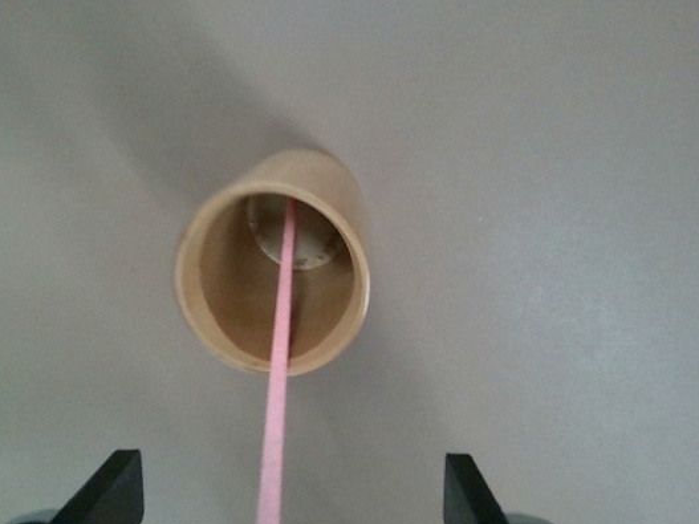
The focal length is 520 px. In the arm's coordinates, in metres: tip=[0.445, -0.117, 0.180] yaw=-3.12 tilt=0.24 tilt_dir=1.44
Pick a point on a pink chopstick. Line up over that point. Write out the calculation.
Pink chopstick: pixel (280, 410)
Going straight down, the gripper lands at: (309, 379)
Error right in the picture ≈ -0.010 m
Error up in the picture ≈ -0.002 m
Picture right, in the arm's axes = (cos(yaw), sin(yaw)) = (cos(-3.12), sin(-3.12)) = (-1.000, -0.022)
Picture up, in the arm's axes = (-sin(yaw), cos(yaw)) = (0.022, -1.000)
Move = error right × picture right + error up × picture up = -0.010 × (-1.000, -0.022) + (-0.002) × (0.022, -1.000) = (0.010, 0.002) m
Goal = tip + move = (0.445, -0.117) + (0.010, 0.002) = (0.455, -0.115) m
Distance to move = √(0.010² + 0.002²) = 0.010 m
Lined up before moving (within 0.02 m)? 0.010 < 0.02, so yes
